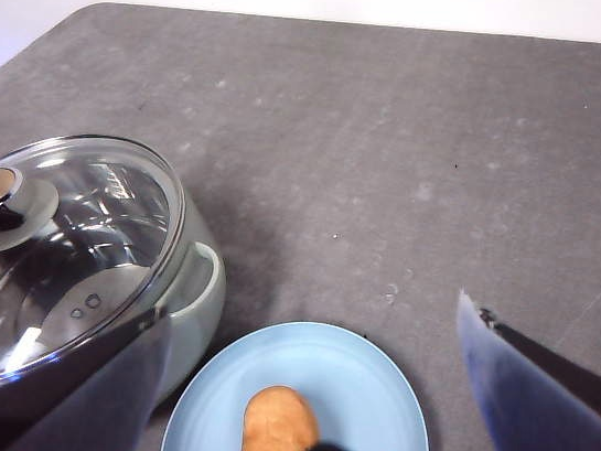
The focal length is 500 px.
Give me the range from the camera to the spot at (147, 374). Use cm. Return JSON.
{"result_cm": 11.5}
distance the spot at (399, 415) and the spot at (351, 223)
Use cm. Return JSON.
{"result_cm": 20.8}
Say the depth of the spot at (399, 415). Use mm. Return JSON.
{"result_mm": 387}
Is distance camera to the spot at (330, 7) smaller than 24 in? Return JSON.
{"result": false}
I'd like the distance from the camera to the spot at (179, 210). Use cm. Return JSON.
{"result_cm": 39.4}
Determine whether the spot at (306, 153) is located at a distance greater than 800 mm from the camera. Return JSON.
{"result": false}
